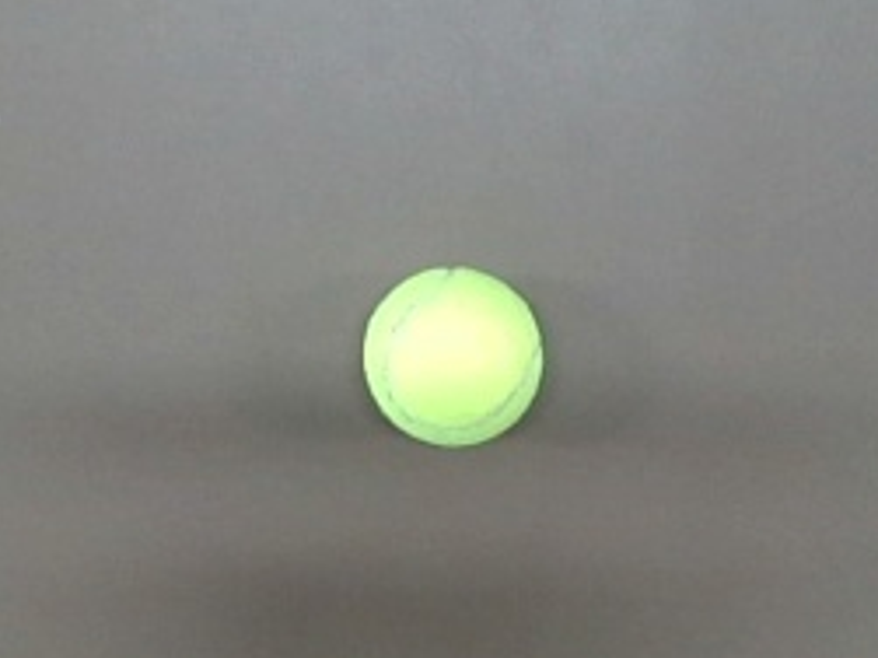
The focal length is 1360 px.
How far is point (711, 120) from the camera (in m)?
0.513
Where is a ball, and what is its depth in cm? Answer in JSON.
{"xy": [456, 362], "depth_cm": 48.3}
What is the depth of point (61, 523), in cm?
54.9
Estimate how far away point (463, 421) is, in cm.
49.0
